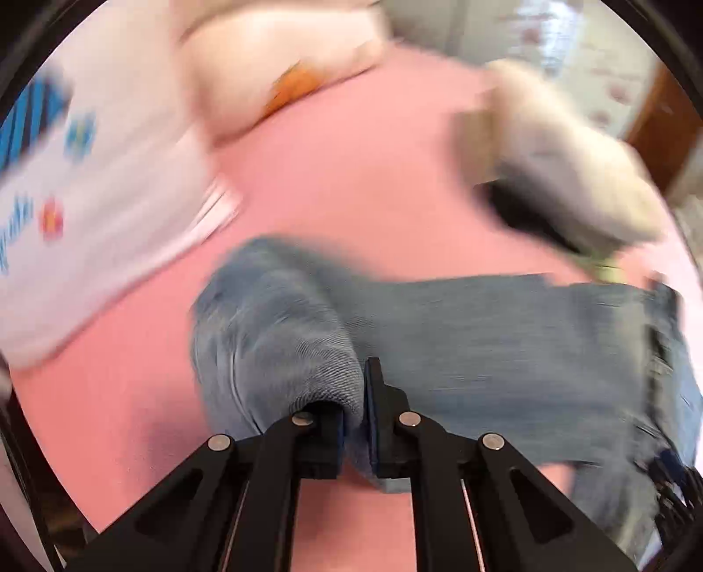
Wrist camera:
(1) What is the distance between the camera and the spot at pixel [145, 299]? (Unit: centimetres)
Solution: It's about 18.2 cm away.
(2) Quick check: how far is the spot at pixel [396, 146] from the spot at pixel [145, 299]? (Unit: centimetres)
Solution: I'd say 33.7 cm.
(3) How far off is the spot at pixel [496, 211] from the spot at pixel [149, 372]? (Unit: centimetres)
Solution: Just about 37.9 cm.
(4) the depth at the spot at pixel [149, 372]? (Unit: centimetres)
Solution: 15.5 cm.
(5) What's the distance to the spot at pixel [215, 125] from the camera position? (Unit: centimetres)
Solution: Approximately 28.1 cm.
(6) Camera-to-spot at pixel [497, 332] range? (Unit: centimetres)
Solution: 16.9 cm.
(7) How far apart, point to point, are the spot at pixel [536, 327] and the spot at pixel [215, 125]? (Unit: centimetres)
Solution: roughly 43.4 cm
